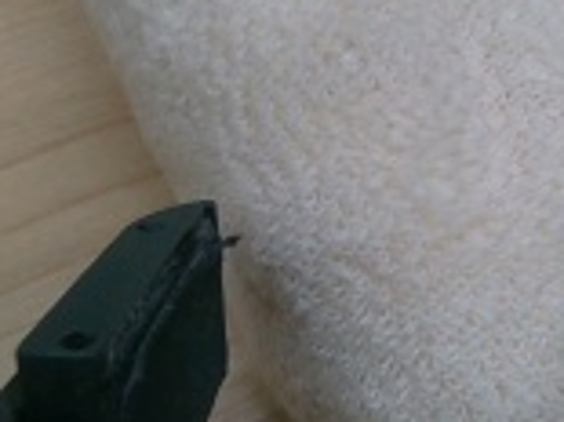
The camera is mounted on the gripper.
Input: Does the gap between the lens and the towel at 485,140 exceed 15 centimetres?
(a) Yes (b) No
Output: (b) No
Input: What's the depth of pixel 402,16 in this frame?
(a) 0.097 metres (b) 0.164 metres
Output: (a) 0.097 metres
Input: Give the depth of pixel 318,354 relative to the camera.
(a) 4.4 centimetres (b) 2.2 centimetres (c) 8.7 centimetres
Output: (c) 8.7 centimetres
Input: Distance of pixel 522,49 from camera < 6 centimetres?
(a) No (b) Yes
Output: (a) No
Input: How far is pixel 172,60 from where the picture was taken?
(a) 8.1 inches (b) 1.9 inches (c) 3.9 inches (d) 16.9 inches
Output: (c) 3.9 inches
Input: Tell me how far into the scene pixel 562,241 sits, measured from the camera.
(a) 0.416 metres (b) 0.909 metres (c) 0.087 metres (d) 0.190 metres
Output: (c) 0.087 metres
